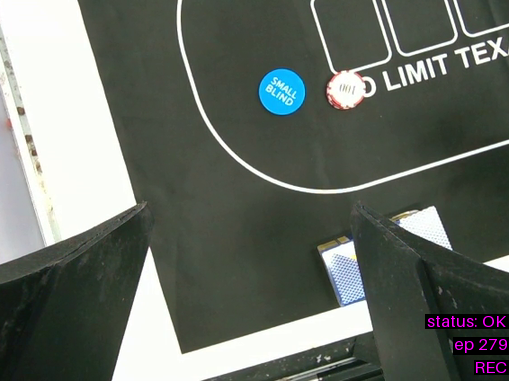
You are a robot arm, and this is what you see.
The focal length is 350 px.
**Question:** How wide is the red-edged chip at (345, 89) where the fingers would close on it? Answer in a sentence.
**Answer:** The breadth of the red-edged chip at (345, 89) is about 4.2 cm.

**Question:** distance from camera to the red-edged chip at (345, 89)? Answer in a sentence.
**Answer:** The red-edged chip at (345, 89) has a depth from the camera of 38.1 cm.

